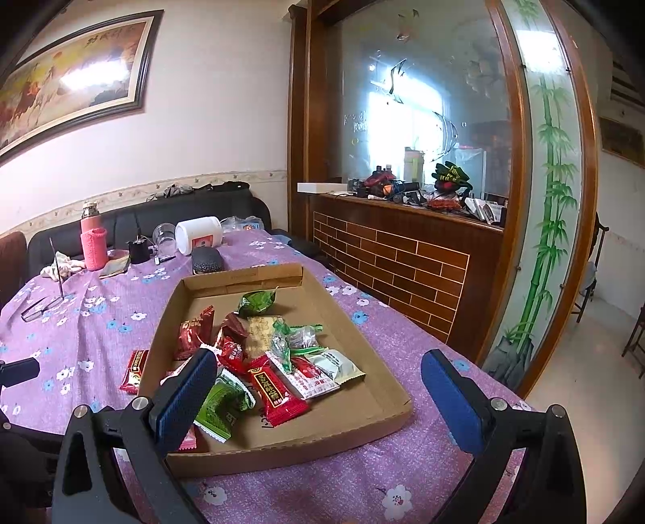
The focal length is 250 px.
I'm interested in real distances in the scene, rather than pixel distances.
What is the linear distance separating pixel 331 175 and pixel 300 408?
156.8cm

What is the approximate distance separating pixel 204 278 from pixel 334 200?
996mm

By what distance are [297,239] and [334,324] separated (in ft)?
3.967

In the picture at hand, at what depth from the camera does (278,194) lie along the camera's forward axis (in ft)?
6.269

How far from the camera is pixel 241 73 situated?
1.357 m

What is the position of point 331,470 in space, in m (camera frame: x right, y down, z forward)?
(0.009, 0.138, 0.138)

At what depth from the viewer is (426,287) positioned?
86.9 centimetres

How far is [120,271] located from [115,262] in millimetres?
75

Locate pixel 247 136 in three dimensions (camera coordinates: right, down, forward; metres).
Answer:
(-0.547, -1.089, 1.615)

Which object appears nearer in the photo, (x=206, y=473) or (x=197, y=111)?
(x=206, y=473)

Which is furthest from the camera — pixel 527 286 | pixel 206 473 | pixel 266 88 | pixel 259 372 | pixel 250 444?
pixel 266 88

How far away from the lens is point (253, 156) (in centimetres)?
170.8

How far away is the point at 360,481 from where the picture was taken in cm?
12.8

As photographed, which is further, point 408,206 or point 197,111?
point 197,111

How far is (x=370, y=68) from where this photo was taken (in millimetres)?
972

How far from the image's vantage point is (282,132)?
1745mm

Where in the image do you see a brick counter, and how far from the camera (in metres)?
(403, 262), 0.927 metres

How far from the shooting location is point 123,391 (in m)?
0.178
